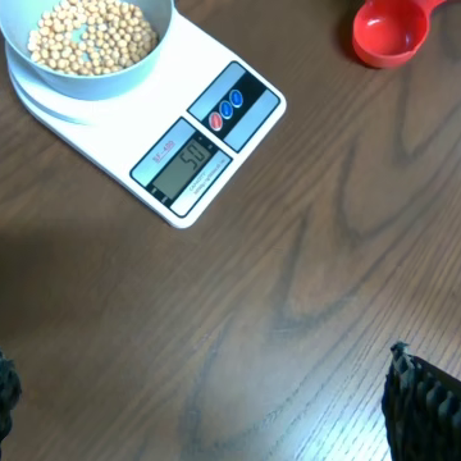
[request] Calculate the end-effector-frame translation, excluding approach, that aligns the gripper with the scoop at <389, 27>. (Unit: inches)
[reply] Lining up the fingers on the scoop at <389, 27> means moving them 7.0 inches right and 2.9 inches up.
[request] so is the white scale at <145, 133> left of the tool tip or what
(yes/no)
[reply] Yes.
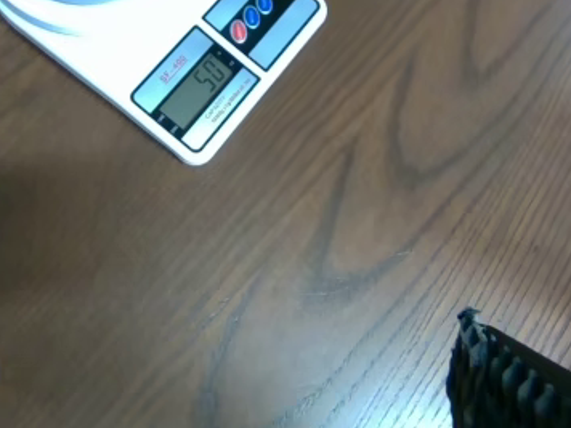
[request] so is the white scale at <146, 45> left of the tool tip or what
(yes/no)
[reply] Yes.
